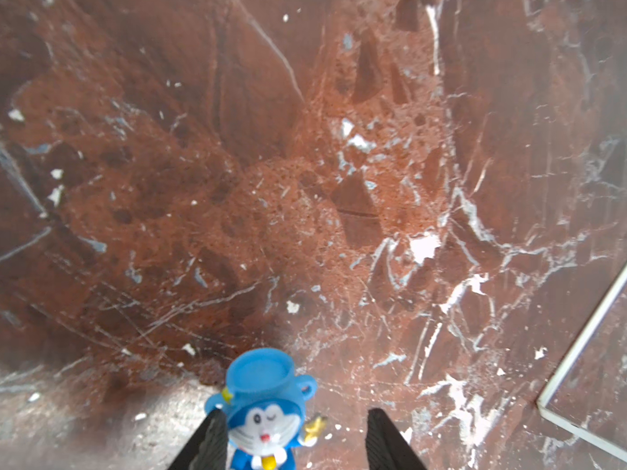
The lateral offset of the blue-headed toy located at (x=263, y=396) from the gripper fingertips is 0.01 m to the left.
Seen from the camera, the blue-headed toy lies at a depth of 0.10 m.
